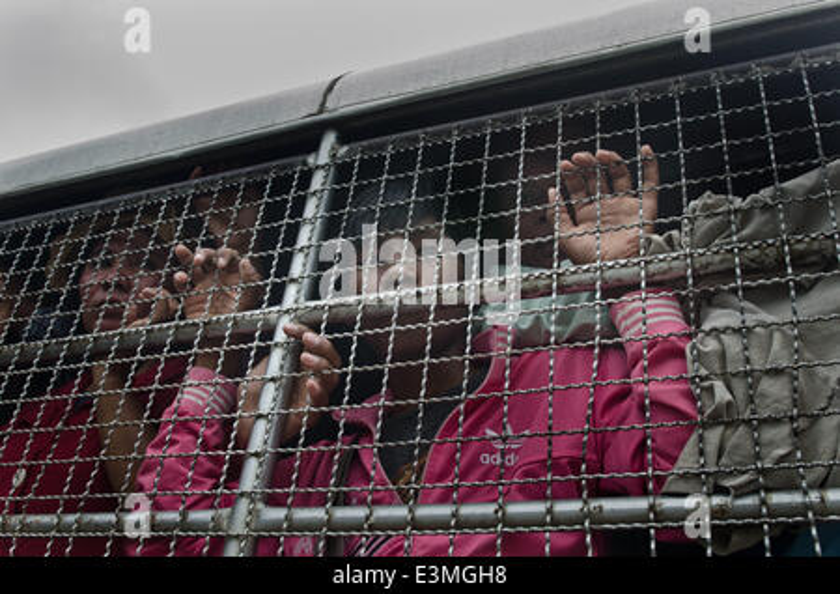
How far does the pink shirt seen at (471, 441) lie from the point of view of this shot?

1.342 metres

